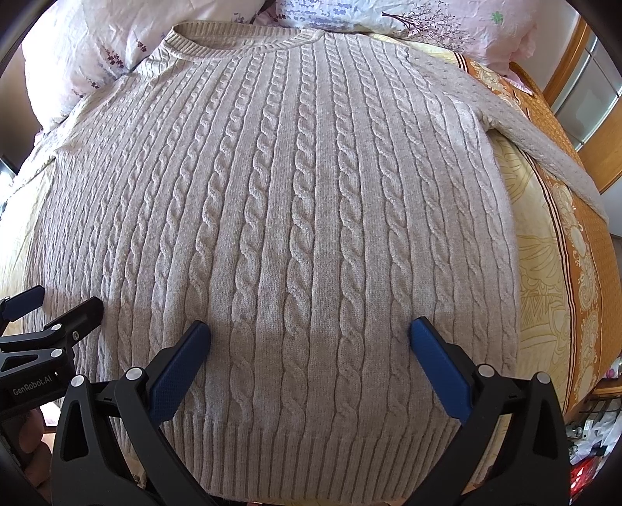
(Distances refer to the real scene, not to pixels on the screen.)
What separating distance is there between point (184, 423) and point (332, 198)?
0.140m

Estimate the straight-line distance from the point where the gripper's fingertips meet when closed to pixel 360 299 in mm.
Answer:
35

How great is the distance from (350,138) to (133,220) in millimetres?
141

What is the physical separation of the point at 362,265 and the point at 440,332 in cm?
5.3

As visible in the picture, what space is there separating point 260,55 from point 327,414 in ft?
0.896

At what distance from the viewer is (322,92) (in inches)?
5.79

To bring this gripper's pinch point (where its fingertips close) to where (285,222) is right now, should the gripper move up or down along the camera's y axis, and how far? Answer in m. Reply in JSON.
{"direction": "up", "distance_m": 0.052}

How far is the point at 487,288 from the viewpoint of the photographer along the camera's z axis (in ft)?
0.356

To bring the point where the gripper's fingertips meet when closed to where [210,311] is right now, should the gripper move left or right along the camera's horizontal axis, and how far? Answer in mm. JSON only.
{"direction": "left", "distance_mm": 48}

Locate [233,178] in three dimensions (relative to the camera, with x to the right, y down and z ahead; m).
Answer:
(-0.042, -0.042, 0.123)

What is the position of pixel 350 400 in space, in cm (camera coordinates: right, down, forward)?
(1.9, 6.7, 9.4)

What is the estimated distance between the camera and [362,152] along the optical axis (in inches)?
5.15

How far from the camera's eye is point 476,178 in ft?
0.420

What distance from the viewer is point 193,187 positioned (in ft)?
0.396

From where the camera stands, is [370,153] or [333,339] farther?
[370,153]

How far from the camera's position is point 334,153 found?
13.0 cm

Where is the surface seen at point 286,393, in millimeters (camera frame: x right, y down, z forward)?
(-10, 62, 95)

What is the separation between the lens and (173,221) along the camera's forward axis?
11.4 centimetres

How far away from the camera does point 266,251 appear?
11.2cm

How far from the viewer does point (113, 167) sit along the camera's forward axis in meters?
0.126

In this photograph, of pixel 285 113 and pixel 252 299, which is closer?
pixel 252 299

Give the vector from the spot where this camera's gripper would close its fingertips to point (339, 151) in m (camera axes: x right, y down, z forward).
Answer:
(0.016, -0.096, 0.001)

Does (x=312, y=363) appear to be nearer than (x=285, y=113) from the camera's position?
Yes

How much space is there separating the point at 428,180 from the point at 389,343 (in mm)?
95

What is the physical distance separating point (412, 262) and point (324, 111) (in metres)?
0.110
